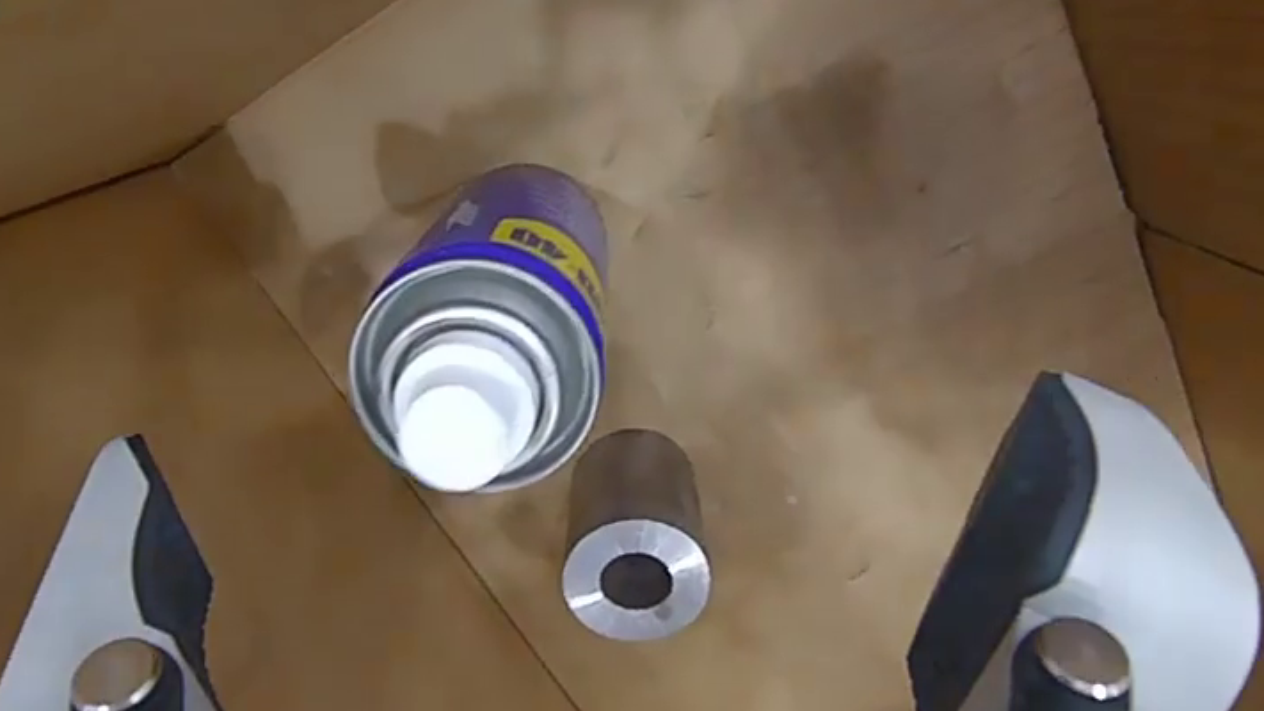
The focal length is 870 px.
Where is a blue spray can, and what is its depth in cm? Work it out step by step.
Pixel: (479, 351)
Edges: (354, 330), (603, 330)
Size in the image = 603 - 354 = 249 px
True size: about 4.2 cm
Depth = focal length * true size / size in the image = 870 * 4.2 / 249 = 14.7 cm
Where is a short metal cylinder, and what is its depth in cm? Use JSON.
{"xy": [630, 546], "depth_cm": 21.6}
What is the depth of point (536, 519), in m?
0.275
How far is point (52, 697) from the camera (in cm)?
8.9
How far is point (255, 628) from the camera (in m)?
0.180
